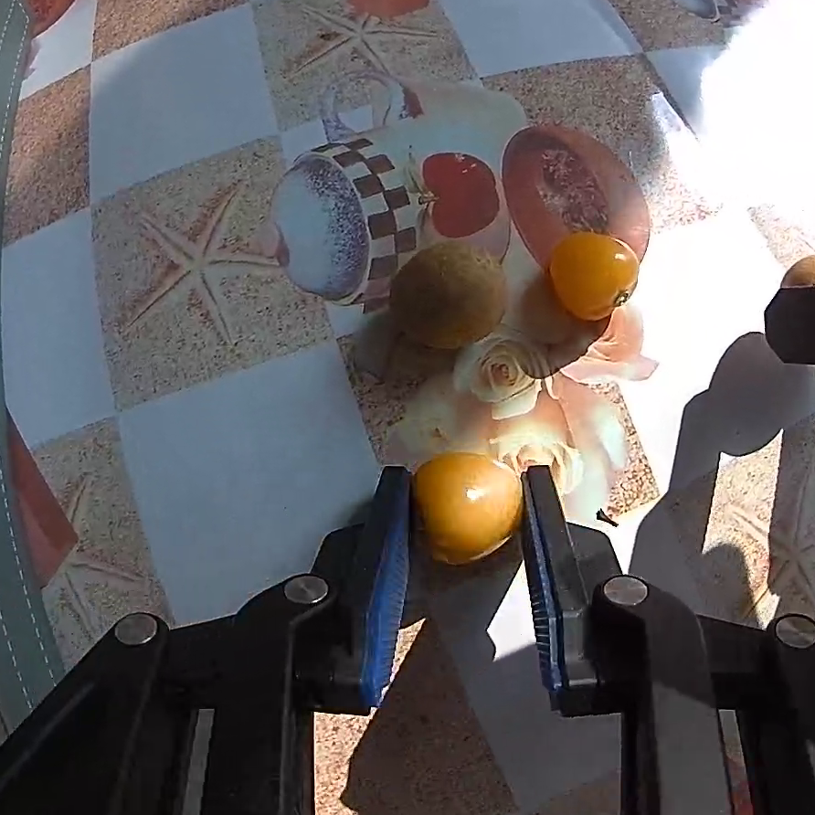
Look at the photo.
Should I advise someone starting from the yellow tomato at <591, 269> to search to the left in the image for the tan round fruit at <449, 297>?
Yes
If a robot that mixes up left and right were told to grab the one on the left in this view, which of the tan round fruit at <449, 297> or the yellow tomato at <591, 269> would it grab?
The yellow tomato
